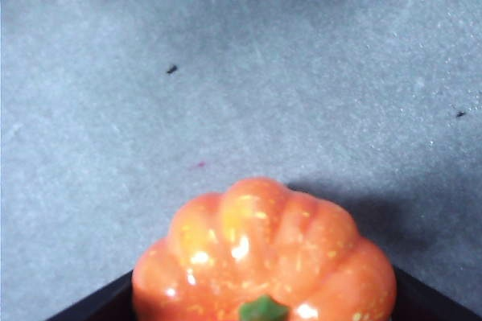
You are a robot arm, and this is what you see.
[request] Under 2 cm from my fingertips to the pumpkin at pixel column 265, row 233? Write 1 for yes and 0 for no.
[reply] 0
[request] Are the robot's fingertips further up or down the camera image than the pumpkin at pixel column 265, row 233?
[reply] down
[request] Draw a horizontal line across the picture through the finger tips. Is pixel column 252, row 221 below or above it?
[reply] above
